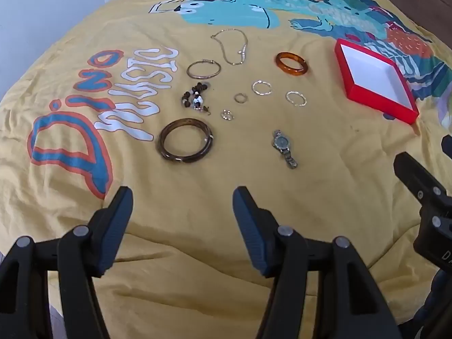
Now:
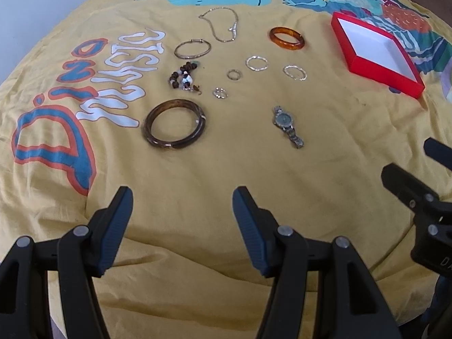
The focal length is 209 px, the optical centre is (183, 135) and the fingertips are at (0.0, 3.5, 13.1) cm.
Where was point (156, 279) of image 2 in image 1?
[167, 273]
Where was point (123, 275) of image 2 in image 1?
[137, 268]
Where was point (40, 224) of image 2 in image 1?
[60, 222]
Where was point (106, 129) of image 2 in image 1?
[123, 140]
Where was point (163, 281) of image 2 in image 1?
[173, 274]
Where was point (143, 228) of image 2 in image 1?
[156, 230]
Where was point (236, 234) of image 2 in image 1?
[237, 237]
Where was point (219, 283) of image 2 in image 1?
[222, 281]
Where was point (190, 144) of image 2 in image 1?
[199, 160]
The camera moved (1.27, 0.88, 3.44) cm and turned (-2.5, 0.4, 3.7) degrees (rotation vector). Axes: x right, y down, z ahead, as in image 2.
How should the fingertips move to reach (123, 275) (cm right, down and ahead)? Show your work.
Match in image 1: (137, 268)
Lens distortion: too large to triangulate
Depth ≈ 14.2 cm
Right of the camera ≈ -5.1 cm
Down from the camera ≈ 11.8 cm
From the fingertips = (right, down, depth) - fingertips = (-5.1, 11.8, 14.2) - (0.0, 3.5, 13.1) = (-5.1, 8.3, 1.1) cm
Would closing now pinch that exact spot? no
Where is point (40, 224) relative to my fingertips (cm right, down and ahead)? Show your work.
Match in image 1: (60, 222)
Lens distortion: too large to triangulate
Depth ≈ 17.4 cm
Right of the camera ≈ -15.7 cm
Down from the camera ≈ 9.7 cm
From the fingertips = (right, down, depth) - fingertips = (-15.7, 9.7, 17.4) - (0.0, 3.5, 13.1) = (-15.7, 6.2, 4.3) cm
Would closing now pinch that exact spot? no
